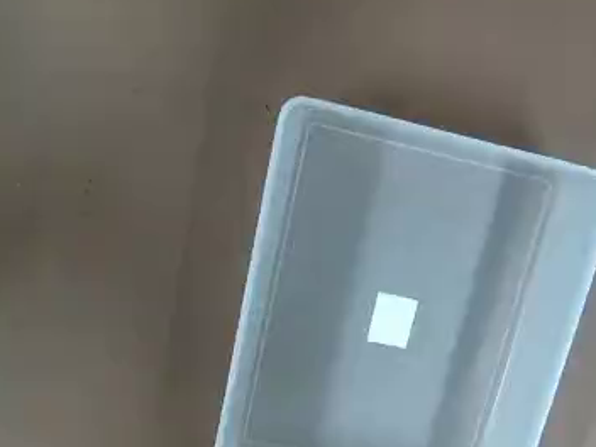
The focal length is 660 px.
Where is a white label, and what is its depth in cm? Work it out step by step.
Location: (393, 314)
Edges: (386, 344), (398, 296)
Span in the image = √((398 − 386)² + (344 − 296)²) = 49 px
Physical span ≈ 4.4 cm
Depth = focal length × physical span / span in the image = 660 × 4.4 / 49 = 59.3 cm
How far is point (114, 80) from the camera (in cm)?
51.3
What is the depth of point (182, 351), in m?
0.57
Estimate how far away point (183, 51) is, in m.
0.51
